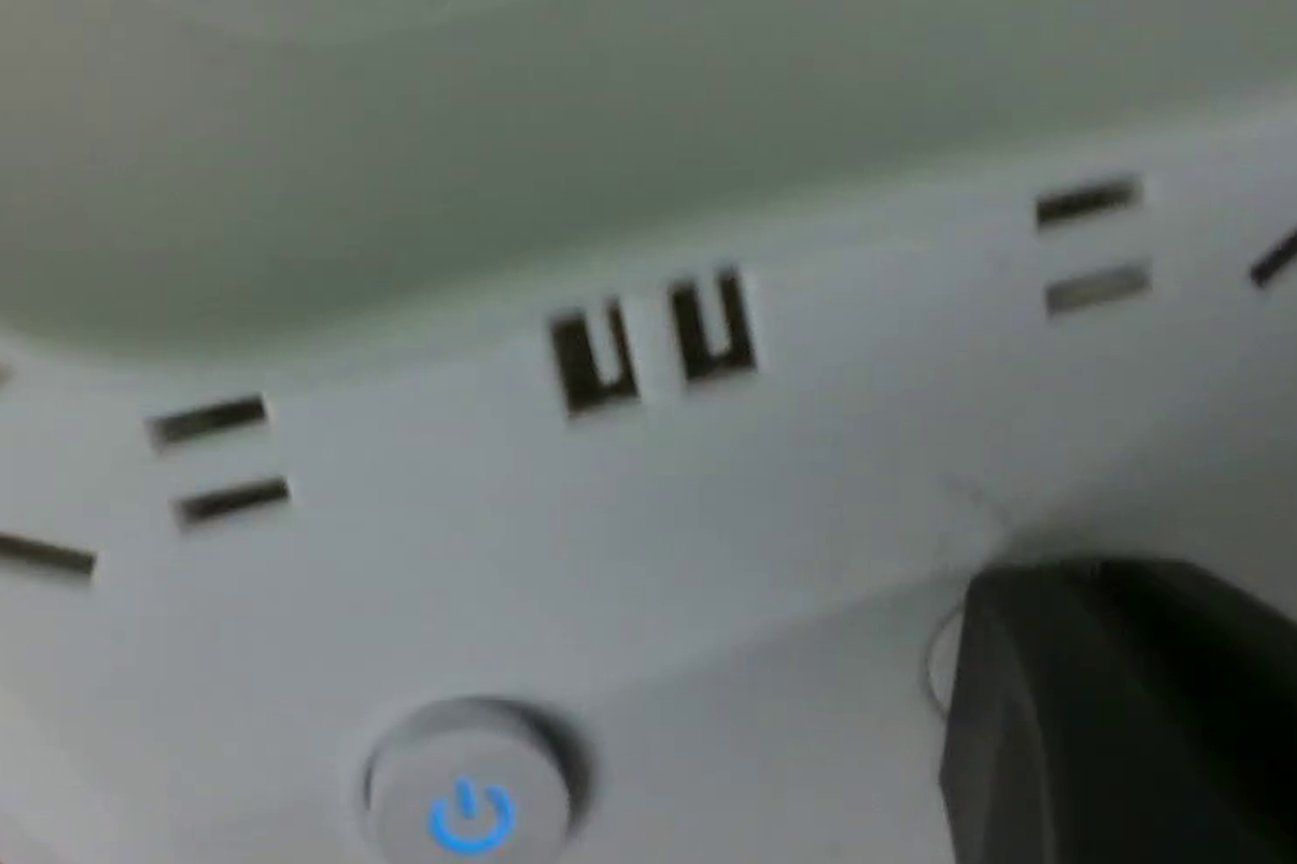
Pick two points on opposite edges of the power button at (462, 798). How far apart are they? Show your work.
Real span: about 1.6 cm
Edge pixels: (366, 798), (571, 798)
Span in pixels = 571 - 366 = 205 px
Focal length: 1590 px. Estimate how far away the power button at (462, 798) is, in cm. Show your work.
Depth = focal length * real span / span in pixels = 1590 * 1.6 / 205 = 12.4 cm
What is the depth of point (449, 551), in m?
0.117
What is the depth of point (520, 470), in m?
0.116
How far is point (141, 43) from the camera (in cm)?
9.9
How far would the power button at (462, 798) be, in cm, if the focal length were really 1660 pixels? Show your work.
Depth = focal length * real span / span in pixels = 1660 * 1.6 / 205 = 13.0 cm
